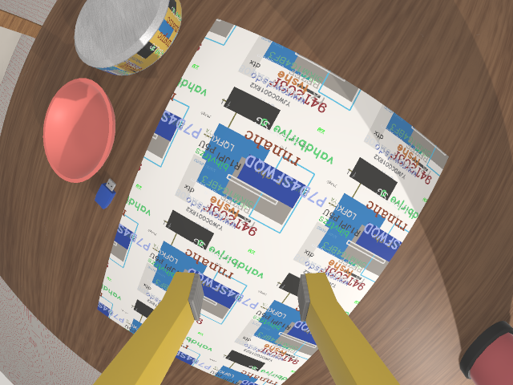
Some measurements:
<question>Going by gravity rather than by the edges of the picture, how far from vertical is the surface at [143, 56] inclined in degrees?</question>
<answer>0 degrees</answer>
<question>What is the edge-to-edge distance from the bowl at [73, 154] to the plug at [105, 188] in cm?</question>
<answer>1.4 centimeters</answer>
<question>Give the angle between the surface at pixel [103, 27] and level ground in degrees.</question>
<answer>0 degrees</answer>
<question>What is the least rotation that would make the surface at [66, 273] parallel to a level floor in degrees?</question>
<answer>0 degrees</answer>
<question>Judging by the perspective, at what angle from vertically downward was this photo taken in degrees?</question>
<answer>11 degrees</answer>
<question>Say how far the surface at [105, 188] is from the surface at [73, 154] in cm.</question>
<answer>4.6 centimeters</answer>
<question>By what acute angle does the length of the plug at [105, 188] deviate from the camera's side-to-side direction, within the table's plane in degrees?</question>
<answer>50 degrees</answer>
